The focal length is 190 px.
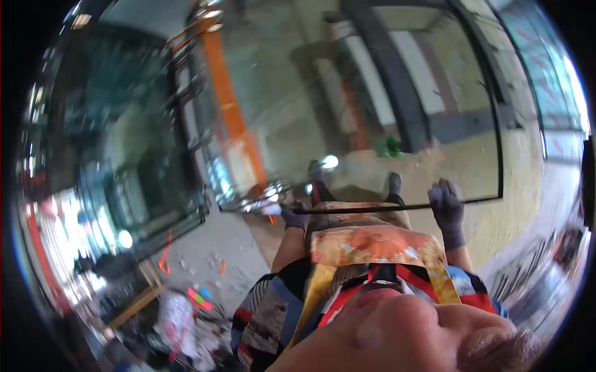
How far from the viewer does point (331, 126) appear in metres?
1.251

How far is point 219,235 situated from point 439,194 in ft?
4.858

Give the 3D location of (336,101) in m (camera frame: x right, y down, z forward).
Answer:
(0.206, -0.552, 1.188)

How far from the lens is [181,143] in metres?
1.130

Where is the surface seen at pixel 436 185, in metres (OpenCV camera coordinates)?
(0.347, 0.006, 0.423)

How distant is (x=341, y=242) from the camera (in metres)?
0.254

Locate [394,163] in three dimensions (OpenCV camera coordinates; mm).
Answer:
(591, -131, 1175)

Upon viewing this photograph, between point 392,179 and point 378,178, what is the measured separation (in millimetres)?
99

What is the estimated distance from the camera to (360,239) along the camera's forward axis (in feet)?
0.819

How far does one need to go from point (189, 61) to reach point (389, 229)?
155.9cm

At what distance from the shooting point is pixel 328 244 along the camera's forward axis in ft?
0.828

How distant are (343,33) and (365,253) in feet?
3.345

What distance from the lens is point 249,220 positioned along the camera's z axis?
1.357 m

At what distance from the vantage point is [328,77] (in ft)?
3.754

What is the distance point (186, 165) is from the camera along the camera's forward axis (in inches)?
47.26

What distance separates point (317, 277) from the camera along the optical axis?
0.679 ft
